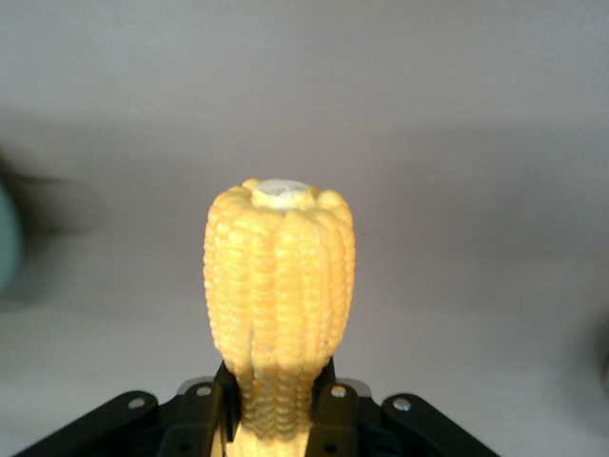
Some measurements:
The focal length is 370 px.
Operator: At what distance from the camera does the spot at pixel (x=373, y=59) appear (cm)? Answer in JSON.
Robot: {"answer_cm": 33.8}
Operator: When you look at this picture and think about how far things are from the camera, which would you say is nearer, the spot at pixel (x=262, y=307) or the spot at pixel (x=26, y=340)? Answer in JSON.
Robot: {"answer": "spot at pixel (x=262, y=307)"}
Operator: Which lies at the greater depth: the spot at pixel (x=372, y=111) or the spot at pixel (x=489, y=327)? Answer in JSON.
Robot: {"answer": "spot at pixel (x=489, y=327)"}
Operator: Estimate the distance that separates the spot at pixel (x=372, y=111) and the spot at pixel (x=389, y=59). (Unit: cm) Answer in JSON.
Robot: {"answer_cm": 4.8}
